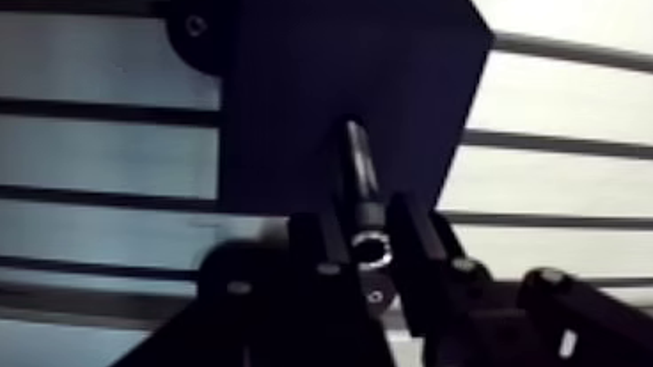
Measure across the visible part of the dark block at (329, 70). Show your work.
True span ≈ 7.5 cm
Opposite edges: (224, 70), (481, 70)
Span in the image = 481 − 224 = 257 px
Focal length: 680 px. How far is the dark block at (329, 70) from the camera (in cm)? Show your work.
Depth = focal length × true span ÷ span in the image = 680 × 7.5 ÷ 257 = 19.8 cm
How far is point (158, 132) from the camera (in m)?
0.290
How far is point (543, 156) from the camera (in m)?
0.302
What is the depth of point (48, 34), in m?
0.258
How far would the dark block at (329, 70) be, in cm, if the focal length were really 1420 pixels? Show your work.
Depth = focal length × true span ÷ span in the image = 1420 × 7.5 ÷ 257 = 41.4 cm
